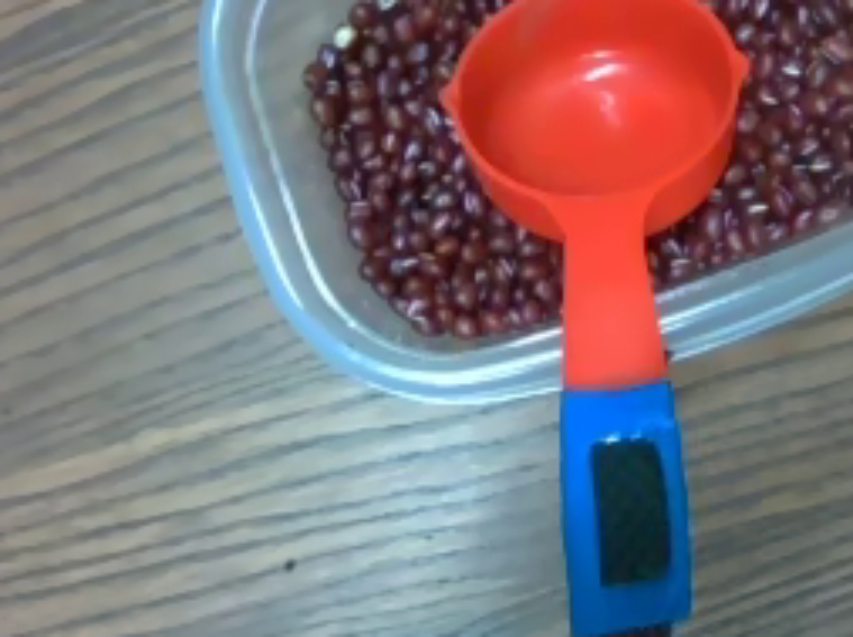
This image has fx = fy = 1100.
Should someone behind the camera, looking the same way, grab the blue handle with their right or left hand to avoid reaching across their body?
right

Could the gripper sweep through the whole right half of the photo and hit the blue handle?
yes

